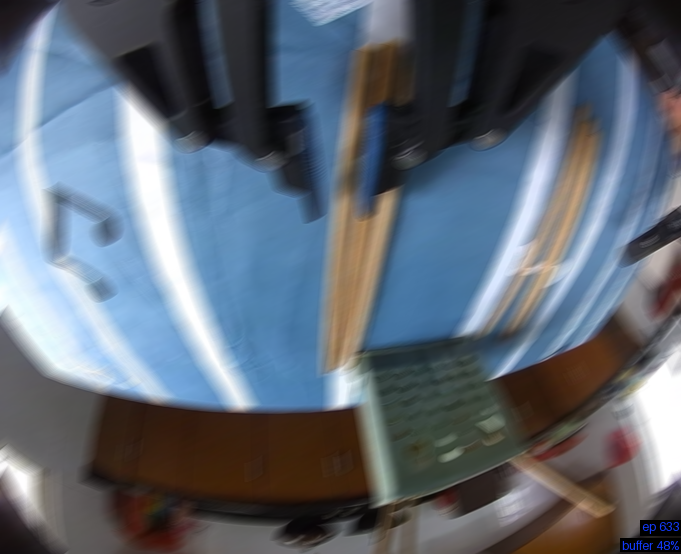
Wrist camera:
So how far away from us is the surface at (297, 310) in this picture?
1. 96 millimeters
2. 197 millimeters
2. 197 millimeters

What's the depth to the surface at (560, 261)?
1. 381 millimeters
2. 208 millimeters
2. 208 millimeters

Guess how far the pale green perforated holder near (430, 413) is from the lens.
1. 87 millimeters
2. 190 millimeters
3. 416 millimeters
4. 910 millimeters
2. 190 millimeters

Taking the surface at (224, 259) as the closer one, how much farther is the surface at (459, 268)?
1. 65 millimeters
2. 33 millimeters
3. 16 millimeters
2. 33 millimeters

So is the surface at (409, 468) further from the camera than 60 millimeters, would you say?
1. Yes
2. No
1. Yes

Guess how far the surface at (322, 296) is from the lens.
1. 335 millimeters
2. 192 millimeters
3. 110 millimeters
2. 192 millimeters

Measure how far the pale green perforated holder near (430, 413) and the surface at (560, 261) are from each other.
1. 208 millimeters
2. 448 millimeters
1. 208 millimeters

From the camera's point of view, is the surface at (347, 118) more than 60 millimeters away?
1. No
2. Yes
2. Yes

